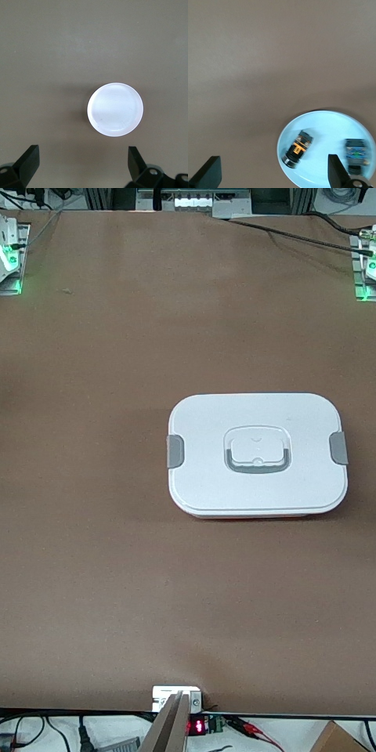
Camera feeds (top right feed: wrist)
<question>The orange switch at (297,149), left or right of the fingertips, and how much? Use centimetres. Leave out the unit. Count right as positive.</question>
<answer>+2.9</answer>
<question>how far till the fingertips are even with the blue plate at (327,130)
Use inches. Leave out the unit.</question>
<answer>7.1</answer>
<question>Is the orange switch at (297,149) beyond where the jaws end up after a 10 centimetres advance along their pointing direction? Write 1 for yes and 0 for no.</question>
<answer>1</answer>
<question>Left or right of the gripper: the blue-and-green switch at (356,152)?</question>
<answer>right</answer>
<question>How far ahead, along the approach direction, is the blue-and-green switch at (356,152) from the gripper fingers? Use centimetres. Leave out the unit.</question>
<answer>14.9</answer>
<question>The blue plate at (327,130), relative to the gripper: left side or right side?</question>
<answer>right</answer>
